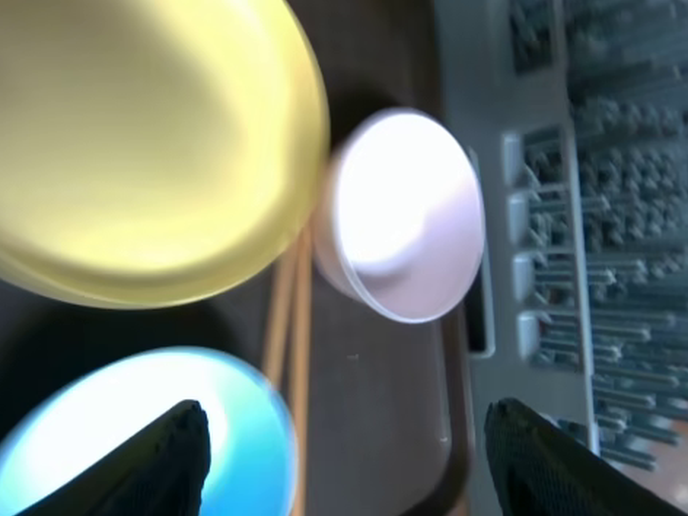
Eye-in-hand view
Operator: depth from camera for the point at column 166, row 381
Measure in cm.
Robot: 23.2 cm
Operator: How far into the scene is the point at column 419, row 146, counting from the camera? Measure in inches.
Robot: 11.6 in
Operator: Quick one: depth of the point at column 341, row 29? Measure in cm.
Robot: 30.6 cm
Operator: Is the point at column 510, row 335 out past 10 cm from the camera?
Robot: yes
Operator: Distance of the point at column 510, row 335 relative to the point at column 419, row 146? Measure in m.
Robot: 0.147 m
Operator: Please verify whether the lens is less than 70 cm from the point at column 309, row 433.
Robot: yes
